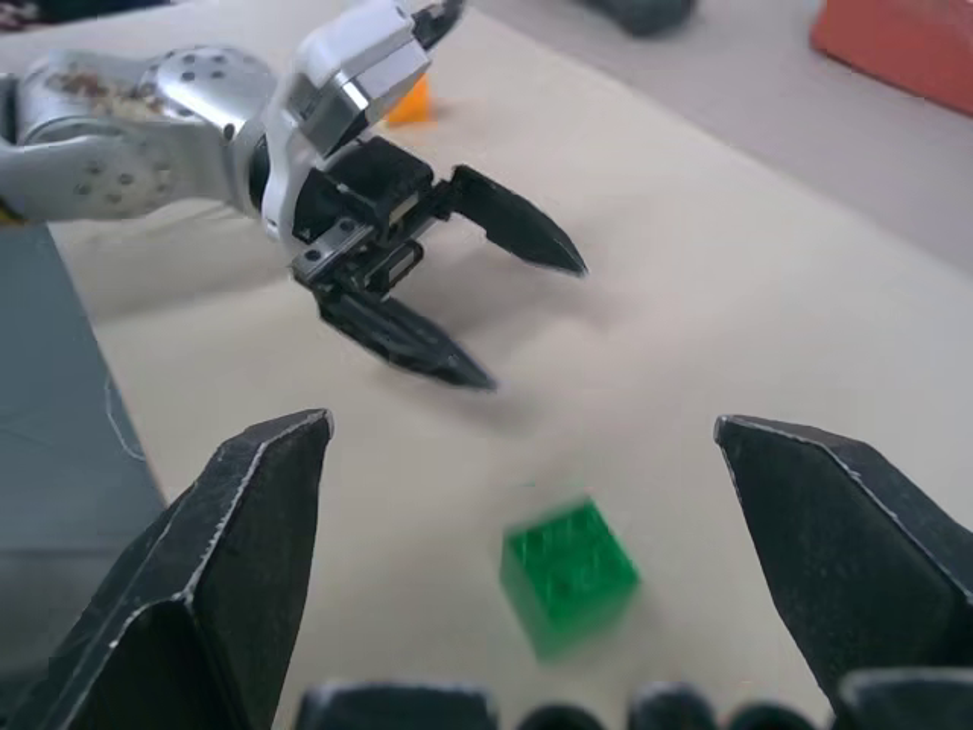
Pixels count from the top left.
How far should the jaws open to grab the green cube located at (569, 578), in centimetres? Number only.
3.9
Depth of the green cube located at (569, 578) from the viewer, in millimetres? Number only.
186
